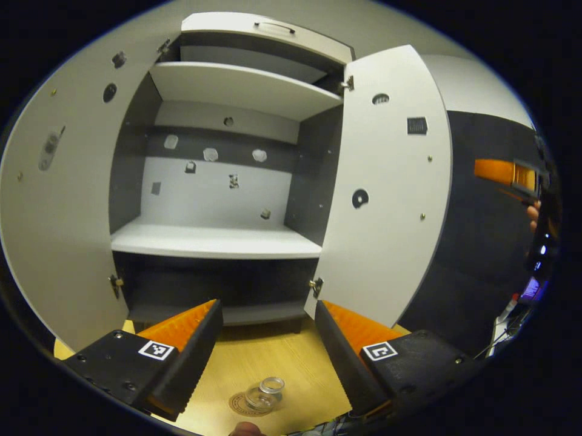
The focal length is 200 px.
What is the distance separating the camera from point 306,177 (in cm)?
56.9

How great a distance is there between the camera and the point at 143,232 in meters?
0.333

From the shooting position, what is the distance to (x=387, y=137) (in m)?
0.292

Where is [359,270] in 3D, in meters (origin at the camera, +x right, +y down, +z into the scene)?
(0.124, 0.106, 0.321)

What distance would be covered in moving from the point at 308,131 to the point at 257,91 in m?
0.224

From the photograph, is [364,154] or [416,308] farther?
[416,308]

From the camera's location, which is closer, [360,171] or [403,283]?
[403,283]

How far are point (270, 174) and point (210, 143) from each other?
226 millimetres

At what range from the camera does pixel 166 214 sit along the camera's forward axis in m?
0.504

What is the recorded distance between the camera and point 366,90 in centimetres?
32.1

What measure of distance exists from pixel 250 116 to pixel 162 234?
19.17 inches

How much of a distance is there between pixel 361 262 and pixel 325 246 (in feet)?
0.351

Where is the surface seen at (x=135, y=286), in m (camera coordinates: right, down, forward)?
(-0.398, 0.203, 0.353)

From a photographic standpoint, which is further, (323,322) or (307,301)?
(307,301)

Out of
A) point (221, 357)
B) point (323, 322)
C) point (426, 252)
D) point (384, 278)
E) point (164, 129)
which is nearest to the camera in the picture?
point (323, 322)

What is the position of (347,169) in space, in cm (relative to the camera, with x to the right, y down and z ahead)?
(12.0, -11.6, 38.7)

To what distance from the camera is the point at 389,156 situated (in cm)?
29.1

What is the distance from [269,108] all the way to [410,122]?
0.448 metres

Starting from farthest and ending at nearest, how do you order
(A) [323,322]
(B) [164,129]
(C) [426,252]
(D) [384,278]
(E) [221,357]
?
(B) [164,129] → (E) [221,357] → (D) [384,278] → (C) [426,252] → (A) [323,322]

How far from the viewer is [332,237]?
400 millimetres

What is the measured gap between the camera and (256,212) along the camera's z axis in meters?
0.630

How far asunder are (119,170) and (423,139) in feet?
1.806

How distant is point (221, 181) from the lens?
55.9cm
